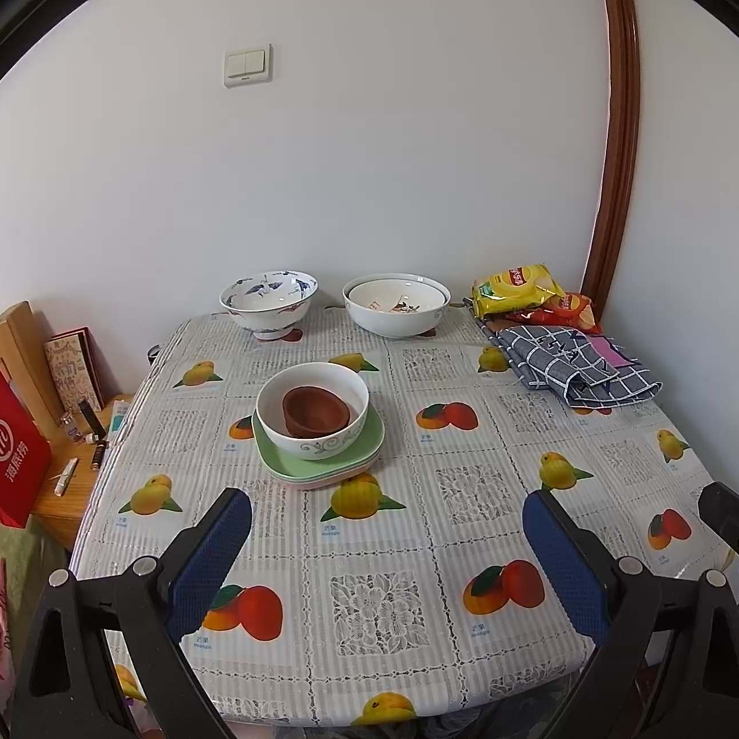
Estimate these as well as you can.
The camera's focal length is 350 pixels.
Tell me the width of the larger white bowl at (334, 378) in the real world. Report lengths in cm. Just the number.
12.1
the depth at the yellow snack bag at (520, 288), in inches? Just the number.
24.8
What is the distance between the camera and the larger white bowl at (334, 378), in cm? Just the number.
40.8
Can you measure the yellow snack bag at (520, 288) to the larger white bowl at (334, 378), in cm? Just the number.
43.6
